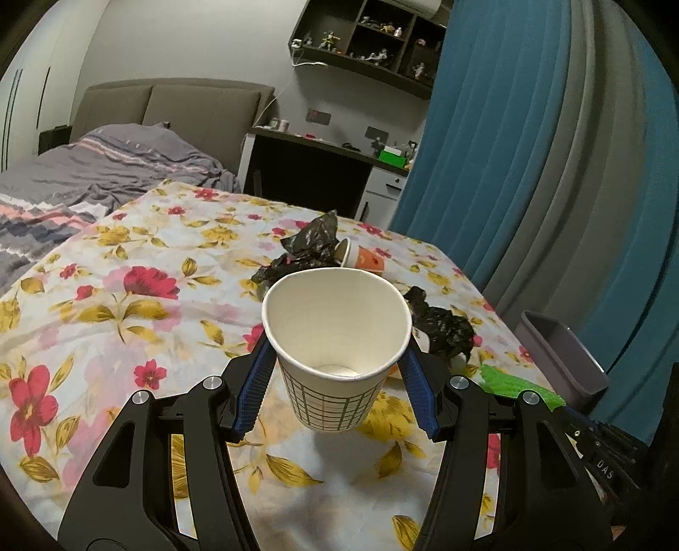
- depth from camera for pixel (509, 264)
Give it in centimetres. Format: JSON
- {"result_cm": 60.6}
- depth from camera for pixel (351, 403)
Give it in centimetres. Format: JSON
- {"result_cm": 10.4}
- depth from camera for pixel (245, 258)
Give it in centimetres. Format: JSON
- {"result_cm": 36.3}
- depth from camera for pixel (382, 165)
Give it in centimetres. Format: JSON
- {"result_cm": 135.3}
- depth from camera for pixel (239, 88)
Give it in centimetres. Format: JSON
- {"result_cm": 136.9}
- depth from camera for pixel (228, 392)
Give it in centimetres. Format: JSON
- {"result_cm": 7.2}
